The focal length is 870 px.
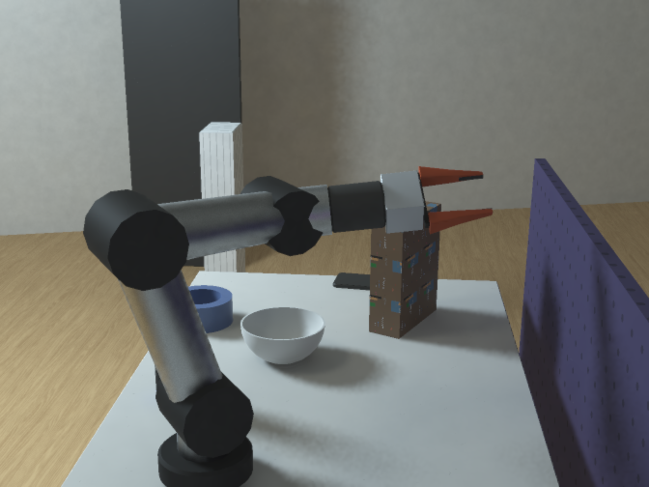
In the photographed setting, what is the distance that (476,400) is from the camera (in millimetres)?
1307

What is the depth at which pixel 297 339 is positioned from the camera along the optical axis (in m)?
1.368

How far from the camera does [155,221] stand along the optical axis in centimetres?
93.8

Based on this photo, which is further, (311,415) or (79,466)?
(311,415)

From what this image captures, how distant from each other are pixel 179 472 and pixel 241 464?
77mm

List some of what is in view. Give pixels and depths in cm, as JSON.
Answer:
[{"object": "bowl", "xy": [282, 329], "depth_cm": 149.3}, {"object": "box", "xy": [403, 278], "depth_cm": 148.8}]

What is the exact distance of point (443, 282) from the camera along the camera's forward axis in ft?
5.860

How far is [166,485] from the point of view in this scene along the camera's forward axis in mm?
1078

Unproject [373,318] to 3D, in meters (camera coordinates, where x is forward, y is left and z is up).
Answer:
(1.533, -0.086, -0.131)

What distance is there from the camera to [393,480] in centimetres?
110.4

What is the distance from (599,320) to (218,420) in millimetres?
516

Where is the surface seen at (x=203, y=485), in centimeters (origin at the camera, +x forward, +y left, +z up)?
(105.6, 14.7, -29.3)

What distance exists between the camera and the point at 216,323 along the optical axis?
5.045 ft

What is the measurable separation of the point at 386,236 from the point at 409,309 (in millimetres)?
149

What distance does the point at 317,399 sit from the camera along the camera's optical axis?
1.306 m

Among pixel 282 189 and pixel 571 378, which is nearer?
pixel 282 189

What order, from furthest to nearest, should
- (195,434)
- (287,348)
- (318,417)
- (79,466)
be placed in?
(287,348), (318,417), (79,466), (195,434)

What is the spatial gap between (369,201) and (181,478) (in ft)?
1.436
